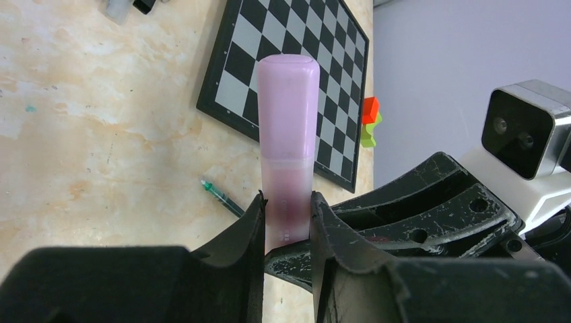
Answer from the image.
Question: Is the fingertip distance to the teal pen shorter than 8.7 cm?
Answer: No

